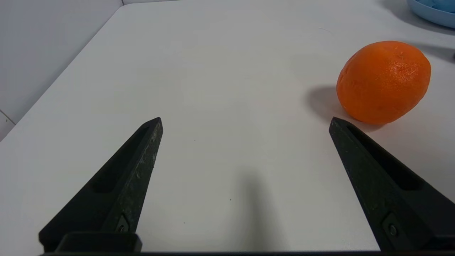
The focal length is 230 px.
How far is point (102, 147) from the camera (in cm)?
23.2
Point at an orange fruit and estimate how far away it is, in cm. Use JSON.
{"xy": [383, 83], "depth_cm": 19.2}
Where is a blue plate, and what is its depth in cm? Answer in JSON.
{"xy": [443, 18], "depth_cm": 35.8}
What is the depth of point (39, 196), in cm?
19.7
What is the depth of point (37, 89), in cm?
30.6
